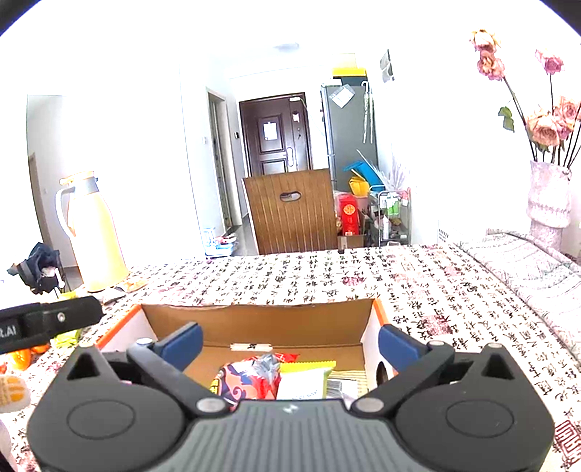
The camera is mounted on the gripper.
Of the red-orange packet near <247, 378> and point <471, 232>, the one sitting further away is point <471, 232>.
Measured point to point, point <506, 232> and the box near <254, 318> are 70 centimetres apart.
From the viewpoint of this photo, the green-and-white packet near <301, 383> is 22 centimetres away.
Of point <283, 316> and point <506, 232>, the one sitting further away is point <506, 232>.
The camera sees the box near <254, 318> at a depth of 33 centimetres.
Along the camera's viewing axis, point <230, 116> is 376 centimetres out.
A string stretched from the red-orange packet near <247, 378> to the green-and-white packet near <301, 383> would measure 6 centimetres.
